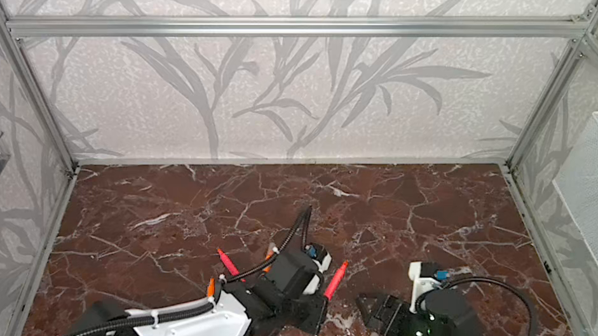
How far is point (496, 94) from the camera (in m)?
1.13
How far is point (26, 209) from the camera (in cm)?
109.2
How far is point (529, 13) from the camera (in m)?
0.97
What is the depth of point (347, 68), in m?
1.07
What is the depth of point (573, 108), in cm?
106.2
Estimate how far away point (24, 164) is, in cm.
107.9
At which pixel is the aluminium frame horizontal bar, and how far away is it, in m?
(16, 26), 0.954 m
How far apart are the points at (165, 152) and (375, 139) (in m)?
0.56
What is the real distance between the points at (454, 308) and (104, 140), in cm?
94.5
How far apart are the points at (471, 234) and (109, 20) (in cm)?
93.1
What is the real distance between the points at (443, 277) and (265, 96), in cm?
60.1
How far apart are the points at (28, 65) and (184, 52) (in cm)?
34.1
